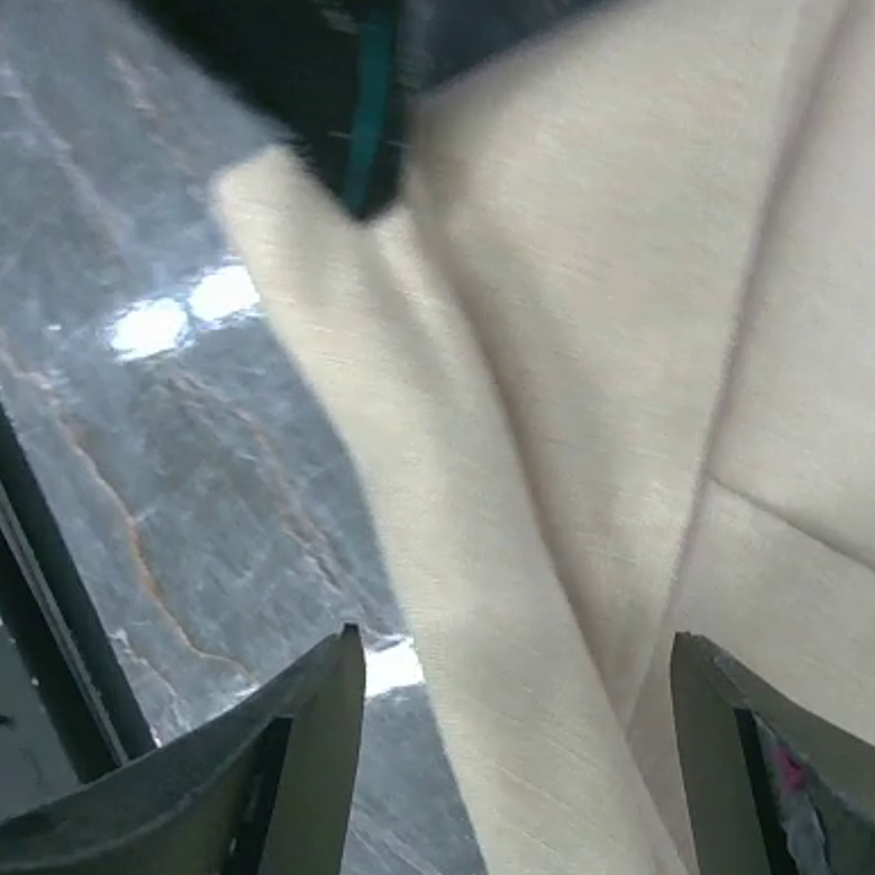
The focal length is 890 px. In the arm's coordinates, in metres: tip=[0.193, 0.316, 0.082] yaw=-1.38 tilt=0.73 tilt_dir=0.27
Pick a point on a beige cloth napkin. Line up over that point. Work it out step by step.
Beige cloth napkin: pixel (796, 323)
Spot straight below the gripper: (538, 585)
Offset right in the image: about 0.059 m
Offset up in the image: about 0.060 m
Image right, in the arm's axes = (cos(yaw), sin(yaw)) = (cos(-1.38), sin(-1.38)) = (0.190, -0.982)
Image up, in the arm's axes = (-sin(yaw), cos(yaw)) = (0.982, 0.190)
Move = offset right * image right + offset up * image up = 0.059 * (0.190, -0.982) + 0.060 * (0.982, 0.190) = (0.070, -0.047) m
Goal = tip + move = (0.193, 0.316) + (0.070, -0.047) = (0.263, 0.269) m
Distance to move = sqrt(0.070^2 + (-0.047)^2) = 0.084 m
Lined up before moving (within 0.02 m)? 0.084 >= 0.02, so no
